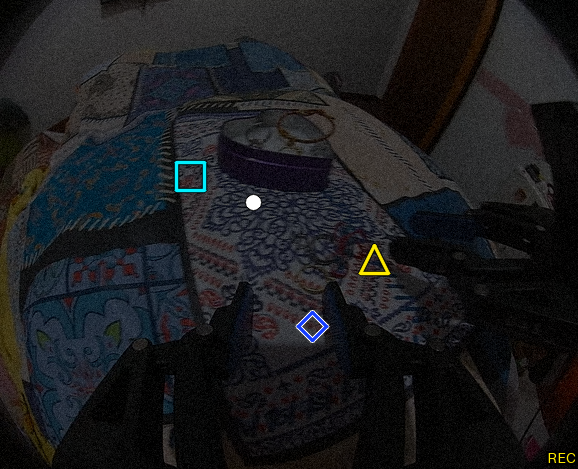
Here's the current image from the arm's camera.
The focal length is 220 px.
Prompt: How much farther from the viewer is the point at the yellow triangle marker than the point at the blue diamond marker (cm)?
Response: 3.0

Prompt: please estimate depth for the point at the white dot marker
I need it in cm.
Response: 16.7

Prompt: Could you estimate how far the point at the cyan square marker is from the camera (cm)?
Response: 18.1

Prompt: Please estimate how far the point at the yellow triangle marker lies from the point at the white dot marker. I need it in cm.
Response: 9.9

